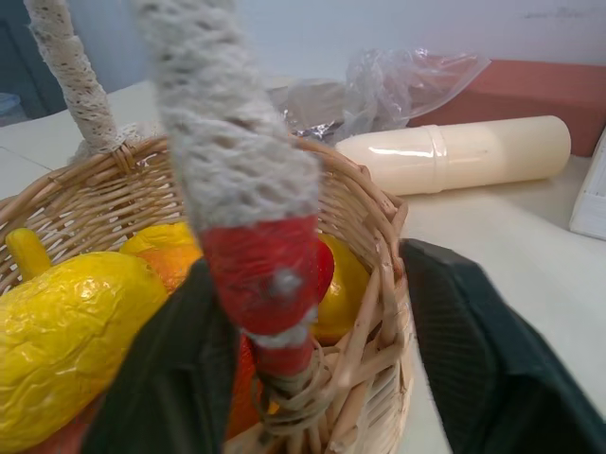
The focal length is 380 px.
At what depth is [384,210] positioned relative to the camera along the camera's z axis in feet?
0.526

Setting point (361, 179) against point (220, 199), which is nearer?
point (220, 199)

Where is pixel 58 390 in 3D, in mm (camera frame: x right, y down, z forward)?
(-78, 53, 121)

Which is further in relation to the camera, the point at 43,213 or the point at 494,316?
the point at 43,213

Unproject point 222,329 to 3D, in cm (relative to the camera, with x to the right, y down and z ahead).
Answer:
(-1.4, 1.9, 6.8)

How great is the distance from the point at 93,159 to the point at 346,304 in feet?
0.543

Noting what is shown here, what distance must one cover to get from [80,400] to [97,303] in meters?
0.033

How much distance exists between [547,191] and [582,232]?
0.057m

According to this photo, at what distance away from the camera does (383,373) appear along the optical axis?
0.103m

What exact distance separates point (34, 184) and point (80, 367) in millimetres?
126

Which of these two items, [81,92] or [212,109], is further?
[81,92]

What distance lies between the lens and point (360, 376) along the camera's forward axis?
93 millimetres

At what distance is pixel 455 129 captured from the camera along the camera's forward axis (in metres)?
0.319

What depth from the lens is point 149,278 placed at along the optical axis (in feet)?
0.487

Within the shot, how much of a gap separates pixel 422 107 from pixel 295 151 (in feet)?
1.203

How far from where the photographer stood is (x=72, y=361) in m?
0.124

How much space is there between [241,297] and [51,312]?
9.8 cm

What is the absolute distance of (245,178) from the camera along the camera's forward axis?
0.060 metres

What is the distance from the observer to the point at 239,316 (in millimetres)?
67

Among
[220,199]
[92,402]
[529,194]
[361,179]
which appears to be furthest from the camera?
[529,194]

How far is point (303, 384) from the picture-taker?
0.252 feet

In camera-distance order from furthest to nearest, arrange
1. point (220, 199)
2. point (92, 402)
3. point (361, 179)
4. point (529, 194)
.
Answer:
1. point (529, 194)
2. point (361, 179)
3. point (92, 402)
4. point (220, 199)

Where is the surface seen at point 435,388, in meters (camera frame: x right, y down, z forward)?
(0.029, 0.034, 0.078)
